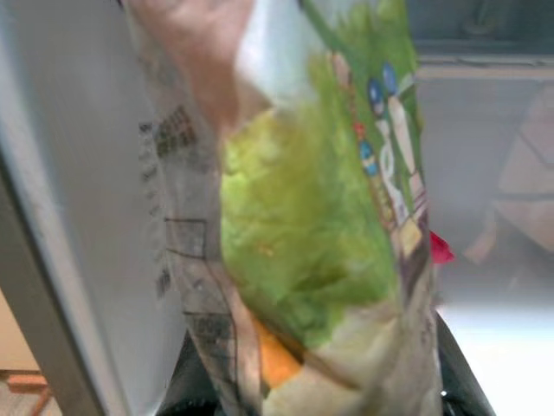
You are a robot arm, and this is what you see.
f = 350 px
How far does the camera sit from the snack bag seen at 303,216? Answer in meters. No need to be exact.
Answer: 0.05m
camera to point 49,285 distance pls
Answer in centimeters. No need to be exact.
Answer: 14cm
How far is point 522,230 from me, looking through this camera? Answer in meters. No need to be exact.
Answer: 0.34m
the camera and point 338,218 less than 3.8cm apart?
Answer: no
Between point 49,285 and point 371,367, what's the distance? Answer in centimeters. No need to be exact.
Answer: 13cm
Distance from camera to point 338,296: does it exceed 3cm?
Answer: yes
